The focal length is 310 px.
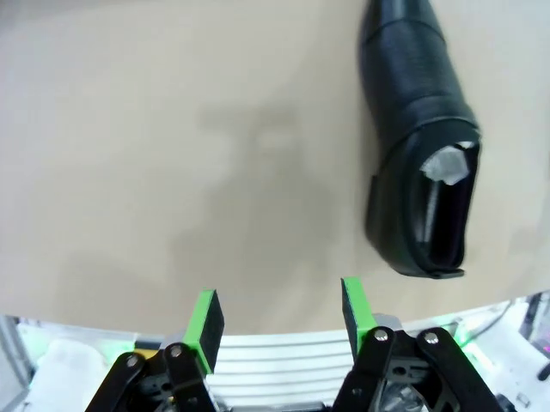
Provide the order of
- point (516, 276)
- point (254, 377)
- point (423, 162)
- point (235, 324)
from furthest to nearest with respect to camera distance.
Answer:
point (254, 377), point (516, 276), point (235, 324), point (423, 162)

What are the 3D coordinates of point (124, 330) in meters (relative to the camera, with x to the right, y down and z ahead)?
(-0.158, 0.124, 0.279)

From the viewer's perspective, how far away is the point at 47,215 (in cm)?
24.1

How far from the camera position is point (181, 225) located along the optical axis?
264 millimetres

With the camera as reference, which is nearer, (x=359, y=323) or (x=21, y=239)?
(x=359, y=323)

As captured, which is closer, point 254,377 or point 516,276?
point 516,276

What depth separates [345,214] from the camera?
0.930ft

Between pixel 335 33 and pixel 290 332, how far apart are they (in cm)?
29.2

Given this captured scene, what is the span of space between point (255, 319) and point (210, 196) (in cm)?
13.0

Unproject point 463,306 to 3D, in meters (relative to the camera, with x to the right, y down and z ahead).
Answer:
(0.241, 0.125, 0.341)

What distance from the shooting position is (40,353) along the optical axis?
351 mm

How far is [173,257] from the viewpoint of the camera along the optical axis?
269mm

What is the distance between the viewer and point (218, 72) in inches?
9.36

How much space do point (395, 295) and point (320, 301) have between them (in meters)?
0.087

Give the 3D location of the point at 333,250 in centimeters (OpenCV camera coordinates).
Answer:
(5.4, 3.7, 29.0)

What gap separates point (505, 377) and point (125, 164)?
680mm

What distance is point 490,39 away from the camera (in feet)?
0.856

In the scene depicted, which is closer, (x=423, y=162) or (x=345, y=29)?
(x=423, y=162)

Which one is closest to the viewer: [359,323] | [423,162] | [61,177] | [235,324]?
[359,323]

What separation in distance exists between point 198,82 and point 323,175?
0.133 meters

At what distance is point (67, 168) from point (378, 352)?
0.277 m

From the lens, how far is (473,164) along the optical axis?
20.2cm

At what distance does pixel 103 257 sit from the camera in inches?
10.20
